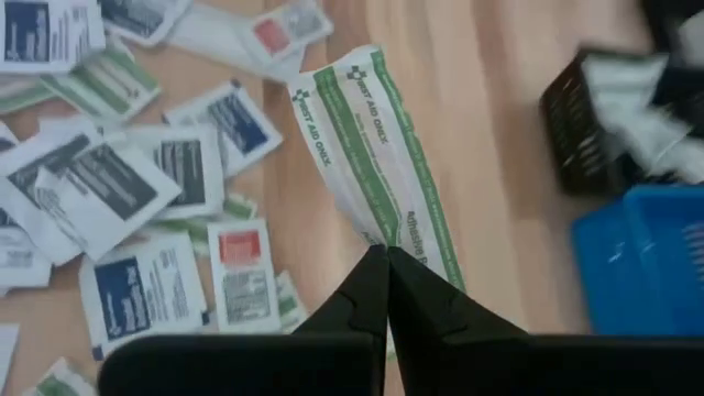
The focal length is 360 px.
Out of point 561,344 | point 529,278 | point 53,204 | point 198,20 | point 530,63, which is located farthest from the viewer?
point 530,63

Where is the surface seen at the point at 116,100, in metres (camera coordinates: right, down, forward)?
(-0.129, -0.054, 0.194)

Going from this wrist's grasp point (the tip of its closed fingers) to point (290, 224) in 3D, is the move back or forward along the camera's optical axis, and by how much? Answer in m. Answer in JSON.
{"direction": "forward", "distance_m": 0.101}

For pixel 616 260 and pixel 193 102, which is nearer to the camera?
pixel 193 102

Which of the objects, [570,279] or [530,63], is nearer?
[570,279]

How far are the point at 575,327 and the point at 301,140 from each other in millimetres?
236

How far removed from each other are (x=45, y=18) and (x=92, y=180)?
0.102 metres

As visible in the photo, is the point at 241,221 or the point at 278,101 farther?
the point at 278,101

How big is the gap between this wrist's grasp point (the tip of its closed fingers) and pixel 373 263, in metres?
0.018

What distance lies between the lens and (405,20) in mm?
278

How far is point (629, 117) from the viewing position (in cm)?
25.3

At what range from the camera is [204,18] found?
0.224 meters

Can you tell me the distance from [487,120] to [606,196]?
3.85 inches

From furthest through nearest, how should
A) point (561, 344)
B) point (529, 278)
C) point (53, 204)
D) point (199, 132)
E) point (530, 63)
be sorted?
1. point (530, 63)
2. point (529, 278)
3. point (199, 132)
4. point (53, 204)
5. point (561, 344)

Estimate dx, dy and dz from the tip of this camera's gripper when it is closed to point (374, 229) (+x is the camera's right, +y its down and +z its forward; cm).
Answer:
(-0.3, -0.9, 0.5)

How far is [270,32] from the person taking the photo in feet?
0.775

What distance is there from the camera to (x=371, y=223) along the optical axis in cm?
11.4

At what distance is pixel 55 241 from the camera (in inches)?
6.41

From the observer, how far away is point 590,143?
246mm

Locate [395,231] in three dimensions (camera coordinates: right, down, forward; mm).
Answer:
(14, 10, 113)

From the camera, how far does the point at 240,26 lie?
231 mm

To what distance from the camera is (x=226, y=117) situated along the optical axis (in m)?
0.213

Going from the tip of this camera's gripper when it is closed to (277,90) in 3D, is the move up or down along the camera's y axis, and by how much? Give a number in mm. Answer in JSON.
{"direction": "up", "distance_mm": 88}

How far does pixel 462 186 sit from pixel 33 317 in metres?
0.252

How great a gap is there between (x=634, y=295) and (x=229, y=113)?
0.274 m

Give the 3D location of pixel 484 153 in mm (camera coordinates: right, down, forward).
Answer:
(100, -35, 270)

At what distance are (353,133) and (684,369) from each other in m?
0.095
